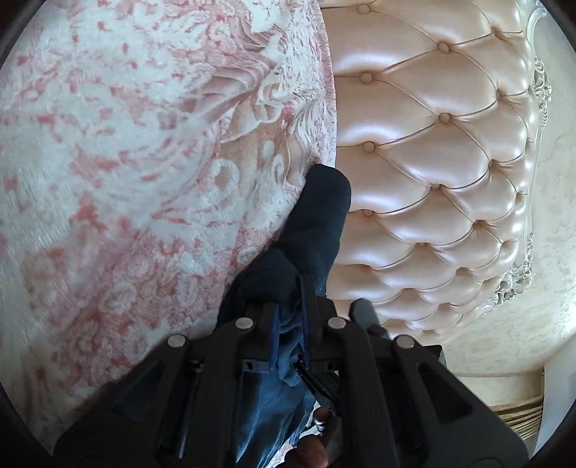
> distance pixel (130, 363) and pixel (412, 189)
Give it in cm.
It comes to 43.3 centimeters.
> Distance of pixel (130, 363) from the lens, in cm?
About 4.9 centimeters.
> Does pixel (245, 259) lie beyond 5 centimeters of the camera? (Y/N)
Y.
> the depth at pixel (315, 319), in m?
Its depth is about 0.080 meters.
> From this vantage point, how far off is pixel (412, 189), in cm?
That's 35.9 centimeters.
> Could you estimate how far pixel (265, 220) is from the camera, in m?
Around 0.120 meters.
